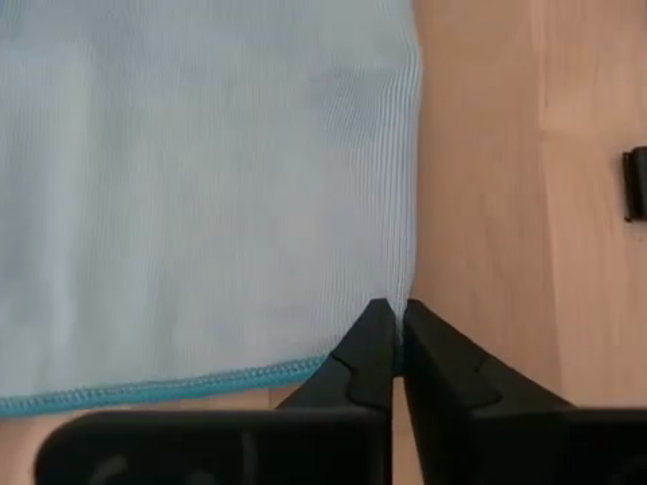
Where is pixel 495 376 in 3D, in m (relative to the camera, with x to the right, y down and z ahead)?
(0.026, 0.021, 0.065)

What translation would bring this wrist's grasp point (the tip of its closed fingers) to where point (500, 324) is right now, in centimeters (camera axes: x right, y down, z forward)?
(3.9, 0.6, 2.9)

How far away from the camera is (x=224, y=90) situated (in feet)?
0.55

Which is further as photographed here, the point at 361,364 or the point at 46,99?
the point at 46,99

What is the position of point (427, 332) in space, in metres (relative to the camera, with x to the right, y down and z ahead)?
(0.020, 0.018, 0.084)

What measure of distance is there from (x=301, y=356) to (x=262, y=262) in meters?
0.03

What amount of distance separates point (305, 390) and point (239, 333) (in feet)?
0.28

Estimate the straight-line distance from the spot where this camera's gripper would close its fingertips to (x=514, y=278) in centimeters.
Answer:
5.6

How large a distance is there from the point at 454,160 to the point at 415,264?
0.04 meters

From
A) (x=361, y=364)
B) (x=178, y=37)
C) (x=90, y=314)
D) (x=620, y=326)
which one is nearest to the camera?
(x=361, y=364)

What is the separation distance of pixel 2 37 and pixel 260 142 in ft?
0.39

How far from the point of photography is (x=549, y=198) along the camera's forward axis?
0.14 m

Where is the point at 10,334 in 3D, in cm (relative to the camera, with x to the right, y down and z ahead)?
(-10.7, 3.2, 15.6)

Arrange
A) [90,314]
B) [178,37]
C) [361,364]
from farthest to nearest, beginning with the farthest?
[178,37] > [90,314] > [361,364]

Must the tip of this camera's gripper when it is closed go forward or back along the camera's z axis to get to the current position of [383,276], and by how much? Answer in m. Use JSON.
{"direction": "forward", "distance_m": 0.026}

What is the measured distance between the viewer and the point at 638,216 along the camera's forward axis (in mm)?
137

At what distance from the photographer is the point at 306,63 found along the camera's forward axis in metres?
0.16

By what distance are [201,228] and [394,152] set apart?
71 millimetres

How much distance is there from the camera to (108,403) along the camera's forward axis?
0.477 feet

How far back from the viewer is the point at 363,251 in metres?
0.14

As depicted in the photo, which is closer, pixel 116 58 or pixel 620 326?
pixel 620 326

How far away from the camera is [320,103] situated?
0.16 metres

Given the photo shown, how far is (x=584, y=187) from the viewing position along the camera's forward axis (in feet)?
0.47

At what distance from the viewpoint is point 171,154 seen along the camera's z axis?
164 mm

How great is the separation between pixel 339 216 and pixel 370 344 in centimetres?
7.3

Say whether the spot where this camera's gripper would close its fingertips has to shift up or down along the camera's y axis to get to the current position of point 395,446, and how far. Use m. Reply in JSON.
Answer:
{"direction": "down", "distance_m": 0.043}
